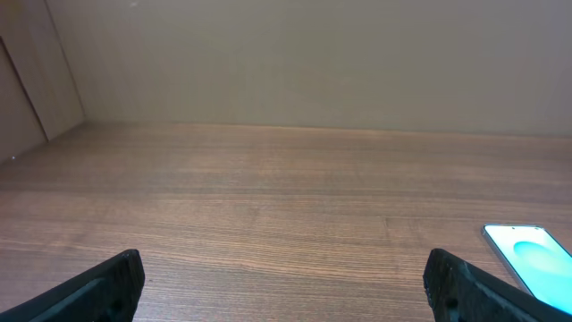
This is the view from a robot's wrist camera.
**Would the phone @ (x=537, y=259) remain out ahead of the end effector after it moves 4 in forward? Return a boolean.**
True

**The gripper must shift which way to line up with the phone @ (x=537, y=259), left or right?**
Right

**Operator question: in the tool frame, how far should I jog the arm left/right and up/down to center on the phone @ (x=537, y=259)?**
10.5 in right, 6.1 in down

